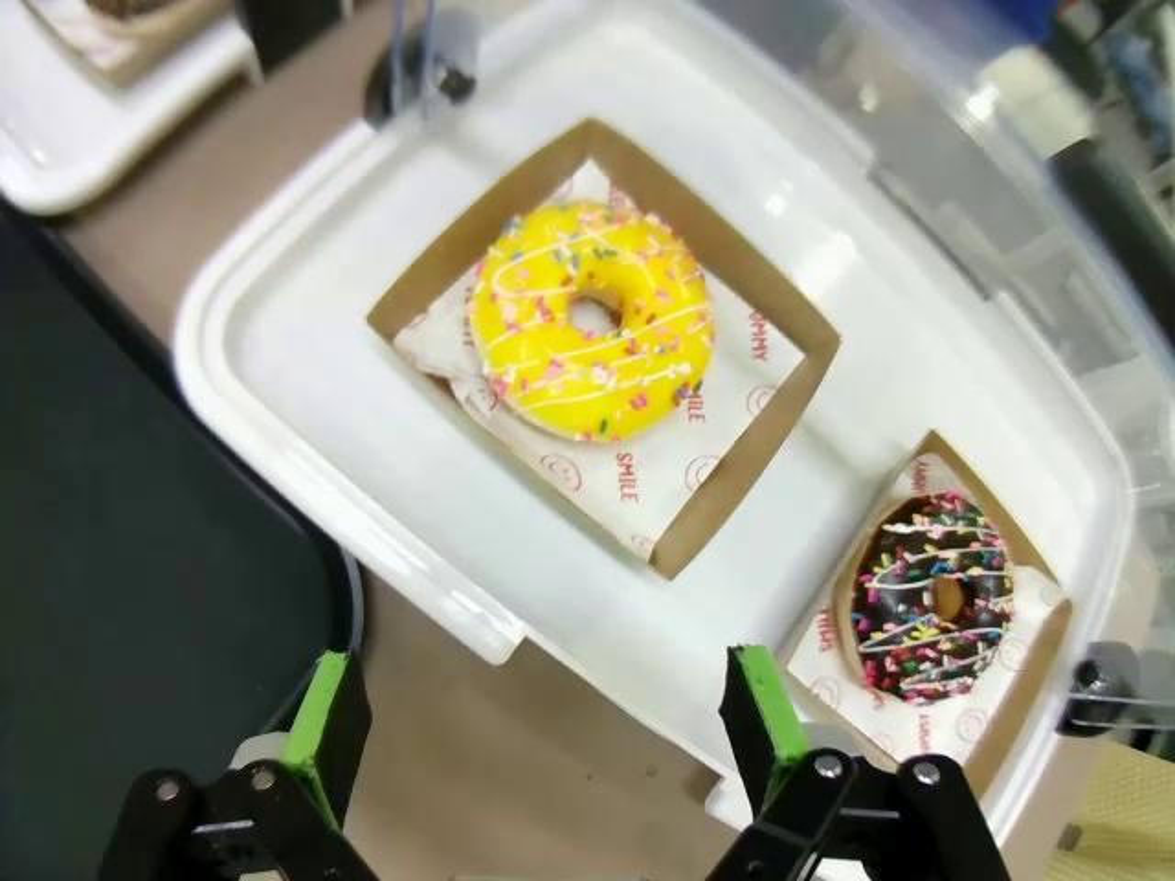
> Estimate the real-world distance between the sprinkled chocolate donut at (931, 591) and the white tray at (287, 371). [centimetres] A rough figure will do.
27
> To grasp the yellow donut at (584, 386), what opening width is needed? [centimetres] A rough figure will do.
9
